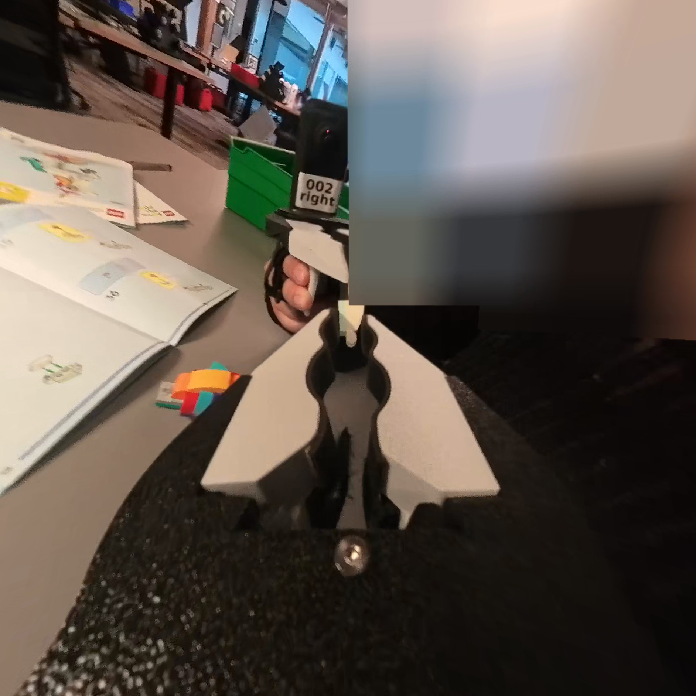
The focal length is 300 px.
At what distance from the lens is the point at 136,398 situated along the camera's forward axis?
0.20 m

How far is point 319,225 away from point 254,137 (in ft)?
14.50

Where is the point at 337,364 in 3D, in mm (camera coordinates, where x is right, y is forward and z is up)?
(-11, 313, -17)

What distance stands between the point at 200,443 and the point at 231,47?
658.6 centimetres

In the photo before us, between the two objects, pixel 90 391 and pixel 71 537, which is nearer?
pixel 71 537

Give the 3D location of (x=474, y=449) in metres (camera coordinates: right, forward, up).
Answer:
(0.031, 0.072, -0.025)

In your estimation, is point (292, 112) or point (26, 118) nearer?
point (26, 118)

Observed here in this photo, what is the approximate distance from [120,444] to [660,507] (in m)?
0.25

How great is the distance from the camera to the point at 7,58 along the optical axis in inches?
51.43

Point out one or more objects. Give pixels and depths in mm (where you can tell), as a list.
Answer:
- open instruction booklet [89,300]: 232 mm
- grey worktop [109,512]
- colourful lego build [197,389]: 195 mm

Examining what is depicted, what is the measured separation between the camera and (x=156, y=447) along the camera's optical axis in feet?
0.59

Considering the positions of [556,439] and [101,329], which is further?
[101,329]

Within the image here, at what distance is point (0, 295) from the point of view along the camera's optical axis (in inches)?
7.72

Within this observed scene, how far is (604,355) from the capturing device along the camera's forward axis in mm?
152

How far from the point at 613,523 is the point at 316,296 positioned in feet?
0.72

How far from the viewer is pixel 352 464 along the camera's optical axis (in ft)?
0.78

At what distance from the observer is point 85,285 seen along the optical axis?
0.770ft

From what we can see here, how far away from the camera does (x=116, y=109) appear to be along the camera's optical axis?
9.999 feet
